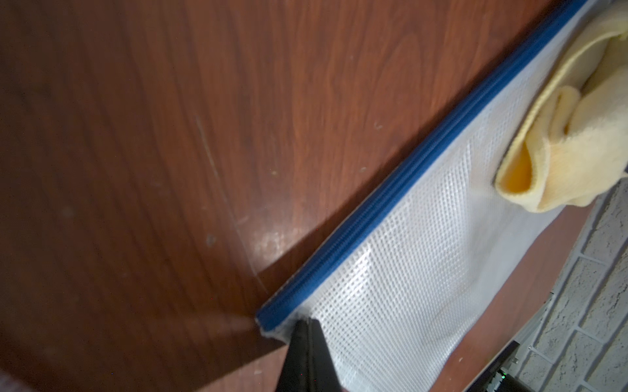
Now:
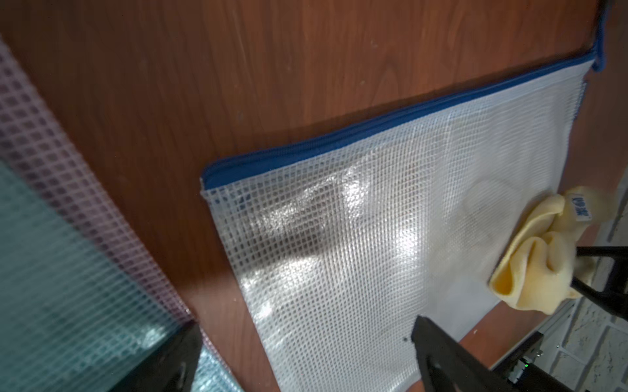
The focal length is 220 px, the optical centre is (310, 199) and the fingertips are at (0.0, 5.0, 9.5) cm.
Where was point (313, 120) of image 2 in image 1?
[304, 221]
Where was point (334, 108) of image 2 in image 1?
[330, 203]
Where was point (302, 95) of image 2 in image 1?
[290, 199]
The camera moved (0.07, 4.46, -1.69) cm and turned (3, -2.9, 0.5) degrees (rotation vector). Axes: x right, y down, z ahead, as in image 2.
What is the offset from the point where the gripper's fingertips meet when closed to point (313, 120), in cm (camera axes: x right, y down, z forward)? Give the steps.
Same point in image 1: (304, 221)
Lens distortion: small
With the camera's turn undone = (304, 221) rotated by (-3, 2.9, -0.5) degrees = (315, 233)
Shift in y = 233 - 120 = 113 px
Pixels from centre = 233 - 199 = 34 px
Depth = (focal length × move down - pixels from centre × move ahead) / shift = (220 × 4.46 - 34 × (-1.69)) / 113 = (981.2 - (-57.46)) / 113 = 1038.66 / 113 = 9.2 cm
Right of the camera ≈ 0.1 cm
Down from the camera ≈ -3.1 cm
Offset = (right, down, depth) - fingertips = (0.1, -3.1, 9.2) - (0.0, 5.0, 9.5) = (0.1, -8.1, -0.3) cm
Between the fingers? no
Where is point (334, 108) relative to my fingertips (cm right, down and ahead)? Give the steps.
Same point in image 1: (330, 203)
Lens distortion: small
With the camera's turn undone = (330, 203) rotated by (-3, 2.9, -0.5) degrees = (341, 214)
Shift in y = 214 - 108 = 106 px
Pixels from centre = 214 - 199 = 15 px
Depth = (focal length × move down - pixels from centre × move ahead) / shift = (220 × 4.46 - 15 × (-1.69)) / 106 = (981.2 - (-25.35)) / 106 = 1006.55 / 106 = 9.5 cm
Right of the camera ≈ 1.1 cm
Down from the camera ≈ -3.7 cm
Offset = (right, down, depth) - fingertips = (1.1, -3.7, 9.5) - (0.0, 5.0, 9.5) = (1.1, -8.7, 0.0) cm
Between the fingers? no
